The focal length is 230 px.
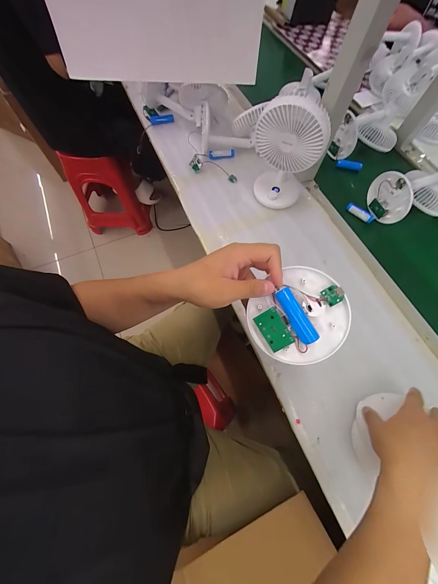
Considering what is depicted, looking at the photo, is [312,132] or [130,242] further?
[130,242]

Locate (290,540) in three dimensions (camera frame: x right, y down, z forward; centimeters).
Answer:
(12.7, 44.2, 41.1)

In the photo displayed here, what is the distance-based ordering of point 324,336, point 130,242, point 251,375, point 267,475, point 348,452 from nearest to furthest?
point 324,336 < point 348,452 < point 267,475 < point 251,375 < point 130,242

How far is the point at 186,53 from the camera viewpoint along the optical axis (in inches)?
15.57

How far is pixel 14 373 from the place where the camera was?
0.171 metres

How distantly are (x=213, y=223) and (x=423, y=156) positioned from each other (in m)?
0.617

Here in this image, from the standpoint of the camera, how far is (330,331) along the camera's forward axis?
0.258 metres

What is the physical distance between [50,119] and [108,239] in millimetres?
635

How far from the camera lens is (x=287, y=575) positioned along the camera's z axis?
37.7 centimetres

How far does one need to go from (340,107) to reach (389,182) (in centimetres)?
20.0

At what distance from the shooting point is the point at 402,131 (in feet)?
2.006

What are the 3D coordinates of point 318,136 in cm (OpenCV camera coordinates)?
(16.7, -26.1, 38.9)

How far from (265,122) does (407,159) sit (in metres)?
0.518

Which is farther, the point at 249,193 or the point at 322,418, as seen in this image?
the point at 249,193

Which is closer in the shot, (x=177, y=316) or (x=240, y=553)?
(x=240, y=553)

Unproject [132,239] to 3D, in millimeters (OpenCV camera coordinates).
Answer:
(-560, -339, 1506)

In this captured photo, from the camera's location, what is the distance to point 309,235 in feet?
1.776

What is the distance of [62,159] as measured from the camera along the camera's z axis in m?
1.106

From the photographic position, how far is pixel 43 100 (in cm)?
89.0

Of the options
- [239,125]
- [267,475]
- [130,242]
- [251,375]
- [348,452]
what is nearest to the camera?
[348,452]

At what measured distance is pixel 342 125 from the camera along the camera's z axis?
0.574m

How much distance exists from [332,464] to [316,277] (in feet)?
1.042

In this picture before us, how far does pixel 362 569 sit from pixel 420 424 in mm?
169
